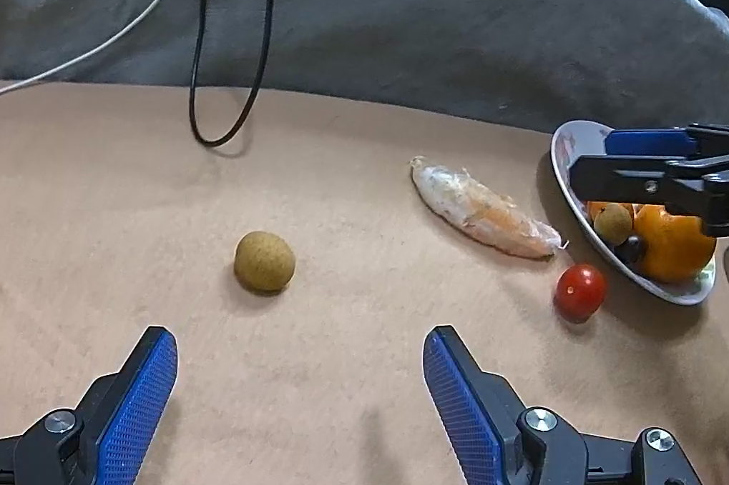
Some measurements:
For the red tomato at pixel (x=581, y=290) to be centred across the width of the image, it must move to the left.
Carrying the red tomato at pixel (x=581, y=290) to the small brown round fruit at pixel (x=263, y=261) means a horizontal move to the left in the frame.
